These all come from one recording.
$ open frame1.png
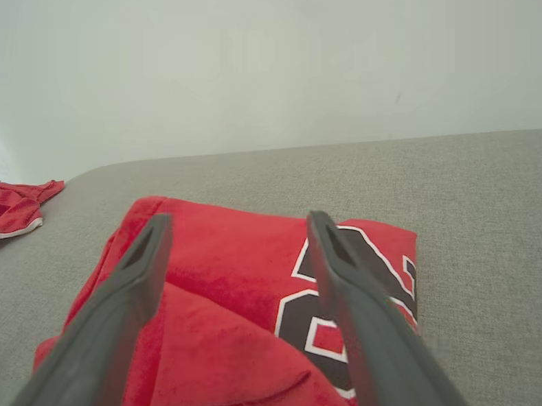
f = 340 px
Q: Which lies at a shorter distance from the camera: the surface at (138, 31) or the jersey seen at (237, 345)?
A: The jersey seen at (237, 345).
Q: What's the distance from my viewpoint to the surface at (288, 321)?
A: 16.7 cm.
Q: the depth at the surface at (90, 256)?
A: 32.7 cm.
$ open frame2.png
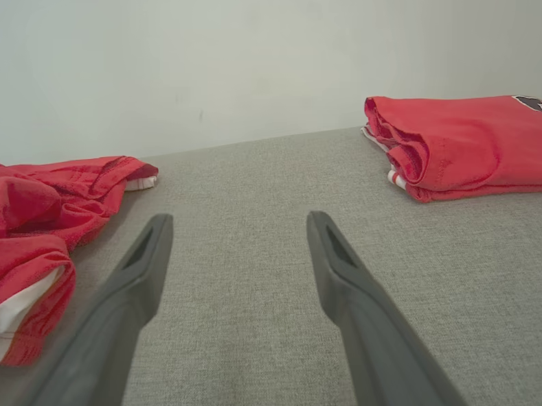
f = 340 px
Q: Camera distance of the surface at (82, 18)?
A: 50.0 cm.
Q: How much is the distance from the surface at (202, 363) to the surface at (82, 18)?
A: 55.4 cm.
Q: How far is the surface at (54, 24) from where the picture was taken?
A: 50.3 cm.
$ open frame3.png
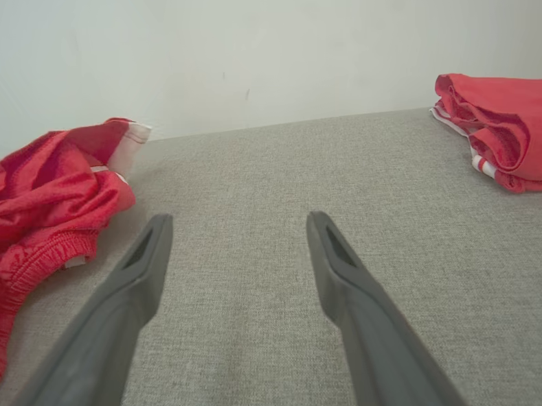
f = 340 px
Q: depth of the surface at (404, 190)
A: 25.2 cm.
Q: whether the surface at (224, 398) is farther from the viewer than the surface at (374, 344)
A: Yes.
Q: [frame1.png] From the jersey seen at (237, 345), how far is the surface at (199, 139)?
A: 60.3 cm.
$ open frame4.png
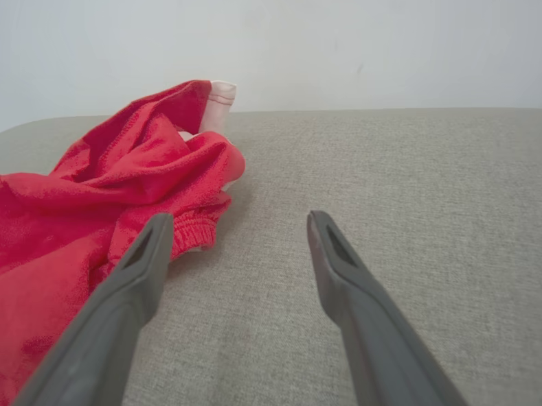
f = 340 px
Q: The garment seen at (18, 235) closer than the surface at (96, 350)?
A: No.
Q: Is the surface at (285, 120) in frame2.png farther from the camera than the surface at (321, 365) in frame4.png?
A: Yes.
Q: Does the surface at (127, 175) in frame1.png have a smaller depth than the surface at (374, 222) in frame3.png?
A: No.
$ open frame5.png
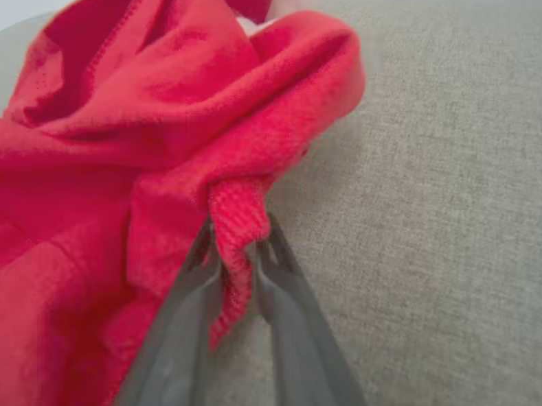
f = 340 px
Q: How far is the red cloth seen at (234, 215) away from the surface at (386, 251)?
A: 5.0 cm.
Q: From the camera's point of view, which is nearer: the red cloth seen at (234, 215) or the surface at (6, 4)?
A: The red cloth seen at (234, 215).
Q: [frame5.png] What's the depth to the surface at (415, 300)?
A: 9.6 cm.
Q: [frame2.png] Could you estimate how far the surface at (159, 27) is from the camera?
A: 50.9 cm.
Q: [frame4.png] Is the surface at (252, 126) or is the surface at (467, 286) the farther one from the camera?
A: The surface at (252, 126).
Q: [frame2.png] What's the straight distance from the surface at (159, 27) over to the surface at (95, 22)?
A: 9.9 cm.
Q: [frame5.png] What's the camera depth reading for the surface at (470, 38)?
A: 17.0 cm.
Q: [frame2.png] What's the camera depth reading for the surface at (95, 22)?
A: 50.4 cm.
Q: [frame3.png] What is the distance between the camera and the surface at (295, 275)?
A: 20.0 cm.
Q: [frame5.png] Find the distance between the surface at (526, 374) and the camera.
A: 8.1 cm.
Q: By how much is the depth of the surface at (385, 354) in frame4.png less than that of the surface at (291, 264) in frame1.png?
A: 12.7 cm.
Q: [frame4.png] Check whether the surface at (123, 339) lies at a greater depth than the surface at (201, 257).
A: No.
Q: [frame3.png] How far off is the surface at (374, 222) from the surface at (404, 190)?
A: 4.4 cm.
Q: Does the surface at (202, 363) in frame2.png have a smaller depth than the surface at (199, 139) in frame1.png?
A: Yes.
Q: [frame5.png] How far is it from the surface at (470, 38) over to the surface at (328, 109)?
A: 12.4 cm.
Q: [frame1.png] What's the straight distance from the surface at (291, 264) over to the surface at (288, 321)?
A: 3.6 cm.
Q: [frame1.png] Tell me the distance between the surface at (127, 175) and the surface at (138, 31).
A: 30.6 cm.
